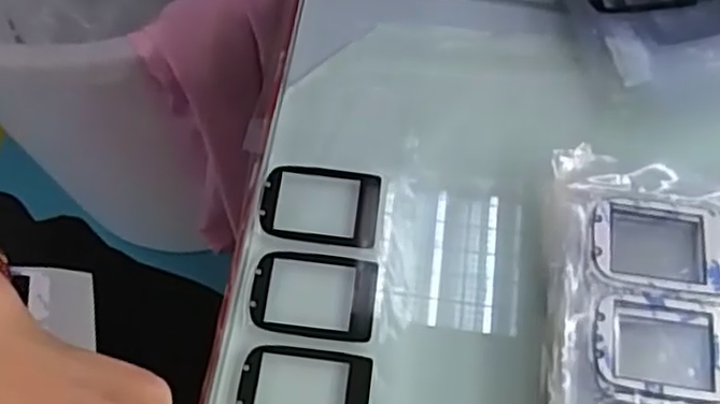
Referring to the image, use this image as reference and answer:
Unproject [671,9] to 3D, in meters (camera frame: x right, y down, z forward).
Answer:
(0.148, -0.092, 0.359)

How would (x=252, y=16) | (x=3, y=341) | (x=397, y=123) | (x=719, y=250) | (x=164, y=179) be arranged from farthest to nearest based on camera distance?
(x=164, y=179) → (x=252, y=16) → (x=397, y=123) → (x=719, y=250) → (x=3, y=341)

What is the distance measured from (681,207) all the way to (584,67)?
0.335ft

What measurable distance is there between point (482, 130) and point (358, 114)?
2.27 inches

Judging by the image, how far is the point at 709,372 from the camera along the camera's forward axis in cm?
27.0

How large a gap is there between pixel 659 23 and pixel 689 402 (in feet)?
0.599

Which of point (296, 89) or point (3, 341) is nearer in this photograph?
point (3, 341)

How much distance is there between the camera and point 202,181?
706mm

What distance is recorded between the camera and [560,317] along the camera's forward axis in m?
0.281

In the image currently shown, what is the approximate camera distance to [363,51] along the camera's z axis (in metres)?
0.370

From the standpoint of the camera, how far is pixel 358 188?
337 millimetres

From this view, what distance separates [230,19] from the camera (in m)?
0.595

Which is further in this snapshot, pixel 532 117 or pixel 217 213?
pixel 217 213

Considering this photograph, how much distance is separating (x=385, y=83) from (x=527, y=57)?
73mm

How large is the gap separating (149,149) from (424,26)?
0.377 m

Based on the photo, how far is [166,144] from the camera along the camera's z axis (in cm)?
67.1

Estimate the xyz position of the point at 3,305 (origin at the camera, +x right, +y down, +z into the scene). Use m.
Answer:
(-0.126, 0.037, 0.267)

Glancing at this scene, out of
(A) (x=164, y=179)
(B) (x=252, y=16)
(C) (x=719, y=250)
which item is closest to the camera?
(C) (x=719, y=250)

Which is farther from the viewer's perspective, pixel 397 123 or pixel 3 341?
pixel 397 123

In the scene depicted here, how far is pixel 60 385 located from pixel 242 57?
0.395 metres

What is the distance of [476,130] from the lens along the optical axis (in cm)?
34.6

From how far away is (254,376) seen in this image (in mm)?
297

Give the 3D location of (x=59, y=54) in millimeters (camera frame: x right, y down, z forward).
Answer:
(-236, -116, 595)
